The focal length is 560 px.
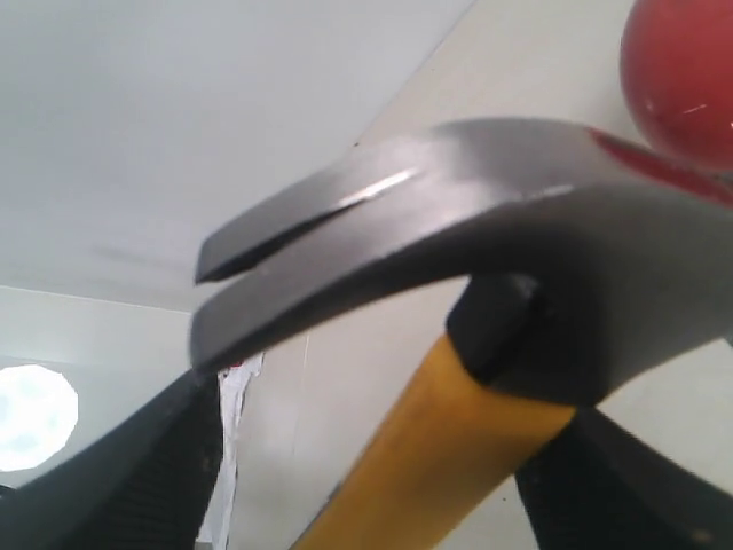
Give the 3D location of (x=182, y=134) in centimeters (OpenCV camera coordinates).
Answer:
(-19.8, -12.9, 61.7)

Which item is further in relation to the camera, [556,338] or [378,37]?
[378,37]

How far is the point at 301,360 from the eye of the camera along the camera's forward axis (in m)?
0.76

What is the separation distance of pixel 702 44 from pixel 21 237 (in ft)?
2.83

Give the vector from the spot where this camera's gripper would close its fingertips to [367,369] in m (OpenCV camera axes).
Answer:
(0.002, 0.080, 0.426)

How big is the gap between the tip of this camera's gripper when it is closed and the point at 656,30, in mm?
158

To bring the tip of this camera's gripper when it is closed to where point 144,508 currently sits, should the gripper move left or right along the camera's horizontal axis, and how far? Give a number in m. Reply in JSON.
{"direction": "left", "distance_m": 0.030}

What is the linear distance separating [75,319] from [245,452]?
0.43 metres

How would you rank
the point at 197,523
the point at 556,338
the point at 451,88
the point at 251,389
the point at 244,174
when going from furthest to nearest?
the point at 251,389, the point at 244,174, the point at 451,88, the point at 197,523, the point at 556,338

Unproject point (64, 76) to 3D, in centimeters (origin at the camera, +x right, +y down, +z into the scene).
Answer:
(-28.1, -16.6, 53.3)

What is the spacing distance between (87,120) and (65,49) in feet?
0.31

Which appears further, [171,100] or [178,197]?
[178,197]

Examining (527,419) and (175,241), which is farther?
(175,241)

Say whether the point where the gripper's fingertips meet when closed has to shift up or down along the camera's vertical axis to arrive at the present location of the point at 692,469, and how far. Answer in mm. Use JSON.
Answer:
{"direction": "down", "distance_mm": 52}

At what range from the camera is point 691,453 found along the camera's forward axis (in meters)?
0.23

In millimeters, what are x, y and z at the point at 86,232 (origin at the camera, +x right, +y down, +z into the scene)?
(-390, -30, 796)

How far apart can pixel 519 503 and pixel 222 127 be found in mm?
470

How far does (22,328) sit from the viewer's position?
1.08 m

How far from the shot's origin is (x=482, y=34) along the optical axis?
455 mm

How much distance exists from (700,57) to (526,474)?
0.14 m

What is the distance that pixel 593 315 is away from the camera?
0.07m

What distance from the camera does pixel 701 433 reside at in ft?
0.73

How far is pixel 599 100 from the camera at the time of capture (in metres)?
0.31

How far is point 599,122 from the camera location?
1.020ft

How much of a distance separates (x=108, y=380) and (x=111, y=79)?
765 mm

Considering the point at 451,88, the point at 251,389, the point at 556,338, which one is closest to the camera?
the point at 556,338

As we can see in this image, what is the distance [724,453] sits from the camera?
212 mm
